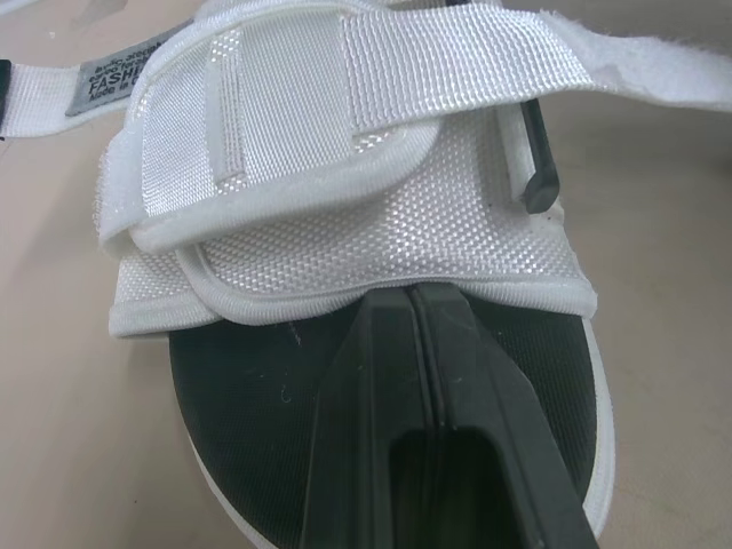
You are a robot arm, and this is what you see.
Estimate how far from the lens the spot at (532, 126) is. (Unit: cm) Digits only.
9
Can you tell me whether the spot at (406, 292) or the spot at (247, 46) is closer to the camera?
spot at (406, 292)
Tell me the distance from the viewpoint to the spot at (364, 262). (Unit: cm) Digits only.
9
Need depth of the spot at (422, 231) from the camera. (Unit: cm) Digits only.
9
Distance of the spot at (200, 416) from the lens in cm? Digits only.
10
